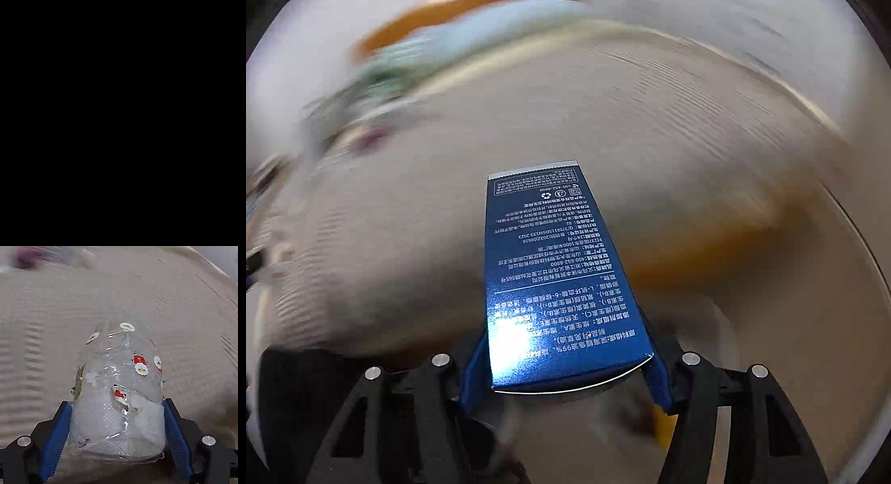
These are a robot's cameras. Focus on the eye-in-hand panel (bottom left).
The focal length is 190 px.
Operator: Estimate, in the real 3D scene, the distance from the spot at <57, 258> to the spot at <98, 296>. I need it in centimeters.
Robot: Approx. 20.9 cm.
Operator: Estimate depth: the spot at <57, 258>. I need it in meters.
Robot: Approx. 0.442 m.
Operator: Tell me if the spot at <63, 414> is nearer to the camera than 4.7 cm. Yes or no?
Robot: No.
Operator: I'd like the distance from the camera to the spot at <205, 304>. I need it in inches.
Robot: Approx. 20.6 in.
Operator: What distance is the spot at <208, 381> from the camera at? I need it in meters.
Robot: Approx. 0.310 m.
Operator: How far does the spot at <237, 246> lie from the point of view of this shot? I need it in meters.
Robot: Approx. 1.135 m.
